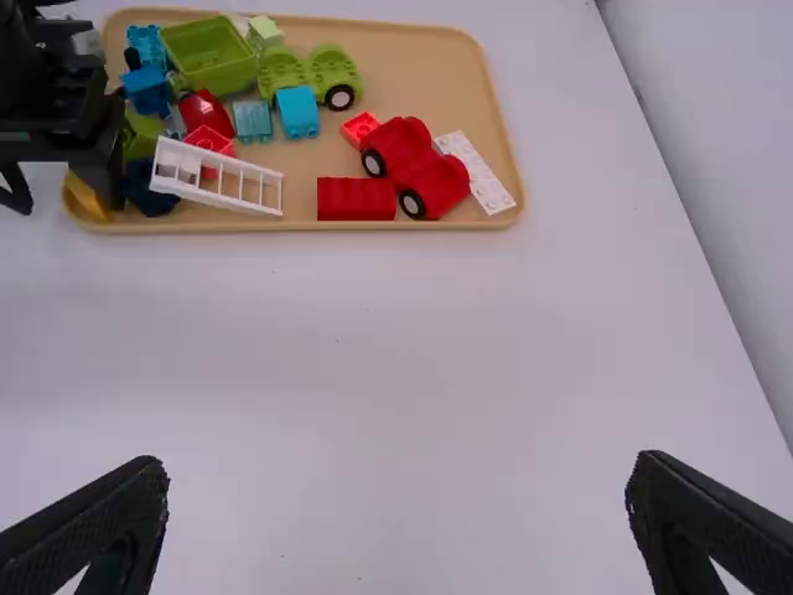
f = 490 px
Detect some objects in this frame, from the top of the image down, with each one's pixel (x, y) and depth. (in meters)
light green toy brick: [263, 32], 0.453 m
blue toy brick: [145, 40], 0.439 m
green toy car base: [211, 55], 0.433 m
wooden tray: [440, 76], 0.507 m
green toy car base: [336, 82], 0.440 m
dark blue toy piece: [146, 87], 0.400 m
blue toy brick: [296, 107], 0.422 m
red toy brick: [200, 108], 0.400 m
blue toy brick: [252, 118], 0.416 m
red toy brick: [358, 127], 0.437 m
red toy brick: [203, 136], 0.396 m
white toy ladder: [176, 165], 0.360 m
red toy car: [429, 184], 0.404 m
red toy brick: [338, 198], 0.392 m

